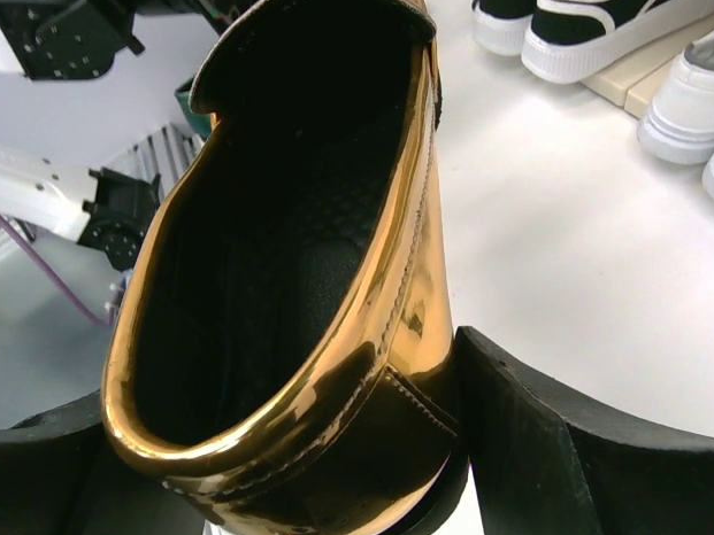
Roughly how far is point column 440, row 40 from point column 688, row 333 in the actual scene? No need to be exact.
It comes to 46cm.
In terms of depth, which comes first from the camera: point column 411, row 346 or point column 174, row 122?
It looks like point column 411, row 346 is nearer.
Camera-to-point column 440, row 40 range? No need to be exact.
It's 60cm away.
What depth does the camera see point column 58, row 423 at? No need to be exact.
Its depth is about 7cm.
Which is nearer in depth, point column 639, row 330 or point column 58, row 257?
Point column 639, row 330 is nearer the lens.
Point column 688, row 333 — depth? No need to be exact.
34cm.
